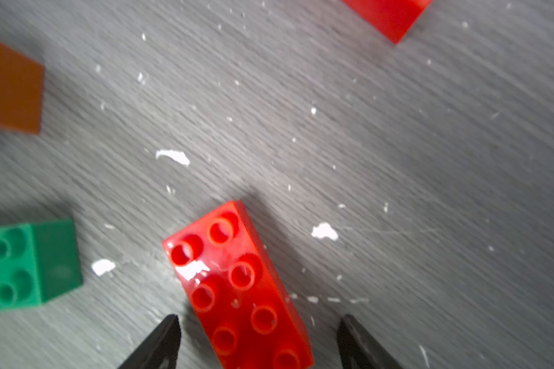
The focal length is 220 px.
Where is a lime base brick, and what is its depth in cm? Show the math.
Position in the image: (19, 263)
Edge pixels: (11, 225), (21, 307)
Size in the image = sqrt((21 - 11)^2 + (307 - 225)^2) = 83 px
Actual size: about 3.0 cm
Depth = focal length * actual size / size in the image = 220 * 3.0 / 83 = 8.0 cm
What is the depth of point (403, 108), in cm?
9.2
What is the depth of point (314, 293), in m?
0.097
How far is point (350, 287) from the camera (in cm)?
9.5
